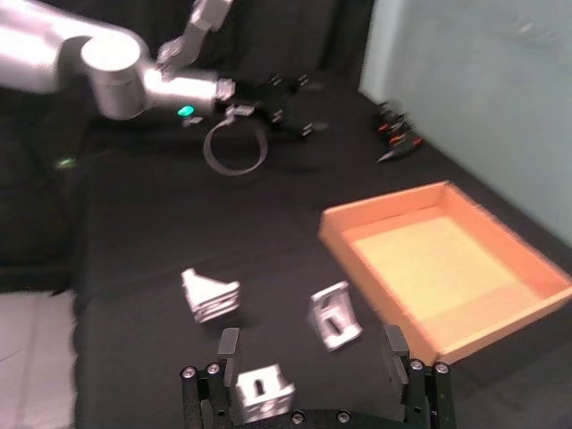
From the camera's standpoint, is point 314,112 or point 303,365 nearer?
point 303,365

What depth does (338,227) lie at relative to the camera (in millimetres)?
445

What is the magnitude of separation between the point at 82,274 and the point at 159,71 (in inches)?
9.84

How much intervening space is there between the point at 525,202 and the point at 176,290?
81.4cm

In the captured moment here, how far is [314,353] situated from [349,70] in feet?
3.204

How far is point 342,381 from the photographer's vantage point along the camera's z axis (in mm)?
308

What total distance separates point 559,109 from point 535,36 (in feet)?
0.537

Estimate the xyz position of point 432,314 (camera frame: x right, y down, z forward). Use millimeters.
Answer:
(156, 105, 371)

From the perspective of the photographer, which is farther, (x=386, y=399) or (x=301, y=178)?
(x=301, y=178)

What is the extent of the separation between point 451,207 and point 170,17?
29.72 inches

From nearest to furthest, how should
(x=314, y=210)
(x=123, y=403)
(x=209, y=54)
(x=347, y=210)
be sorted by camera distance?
1. (x=123, y=403)
2. (x=347, y=210)
3. (x=314, y=210)
4. (x=209, y=54)

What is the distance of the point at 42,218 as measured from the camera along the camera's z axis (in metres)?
1.081

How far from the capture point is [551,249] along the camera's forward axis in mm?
474

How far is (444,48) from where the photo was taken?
0.941 meters

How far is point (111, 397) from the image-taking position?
0.278m

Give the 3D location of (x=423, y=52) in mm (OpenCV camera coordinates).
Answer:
(399, -472, 1010)

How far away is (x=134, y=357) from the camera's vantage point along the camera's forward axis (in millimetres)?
304

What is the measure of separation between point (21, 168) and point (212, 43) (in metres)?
0.625

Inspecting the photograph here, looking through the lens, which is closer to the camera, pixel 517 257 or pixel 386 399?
pixel 386 399

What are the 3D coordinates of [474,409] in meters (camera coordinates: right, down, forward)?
(0.164, 0.169, 0.302)

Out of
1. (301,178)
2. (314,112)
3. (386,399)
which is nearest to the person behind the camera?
(386,399)

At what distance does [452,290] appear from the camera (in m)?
0.399

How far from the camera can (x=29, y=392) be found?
96.1cm
